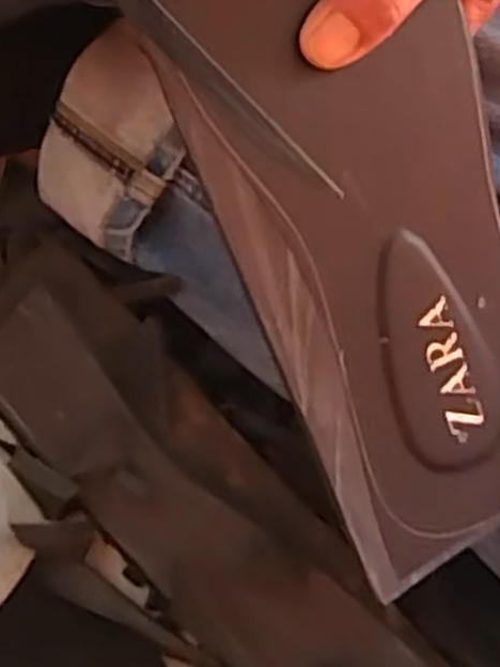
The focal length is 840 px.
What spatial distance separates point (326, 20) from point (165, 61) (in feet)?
0.17

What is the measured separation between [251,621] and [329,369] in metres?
0.14

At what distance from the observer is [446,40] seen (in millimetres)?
267

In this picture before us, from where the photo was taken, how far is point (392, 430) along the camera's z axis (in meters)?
0.28

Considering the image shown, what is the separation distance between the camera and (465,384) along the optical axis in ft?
0.94

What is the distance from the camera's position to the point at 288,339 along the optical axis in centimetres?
27.1

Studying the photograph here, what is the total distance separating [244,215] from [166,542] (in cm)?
17.3

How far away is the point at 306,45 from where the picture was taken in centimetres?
24.8

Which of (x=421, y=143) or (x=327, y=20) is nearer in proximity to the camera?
(x=327, y=20)

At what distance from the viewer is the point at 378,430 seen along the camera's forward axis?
11.13 inches

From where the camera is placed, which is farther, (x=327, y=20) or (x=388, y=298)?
(x=388, y=298)

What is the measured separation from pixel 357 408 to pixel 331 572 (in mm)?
107

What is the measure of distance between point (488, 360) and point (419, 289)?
0.117ft

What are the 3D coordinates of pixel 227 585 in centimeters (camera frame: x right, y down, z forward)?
(-0.9, 9.9, 37.1)

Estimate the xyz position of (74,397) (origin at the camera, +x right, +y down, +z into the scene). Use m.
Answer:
(-0.078, 0.026, 0.390)

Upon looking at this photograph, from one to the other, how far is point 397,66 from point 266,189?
6.2cm

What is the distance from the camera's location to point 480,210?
279 millimetres

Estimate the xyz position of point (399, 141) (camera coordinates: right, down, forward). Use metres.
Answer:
(0.050, -0.064, 0.270)

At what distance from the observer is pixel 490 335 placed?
0.944 ft

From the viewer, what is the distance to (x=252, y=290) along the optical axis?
266mm
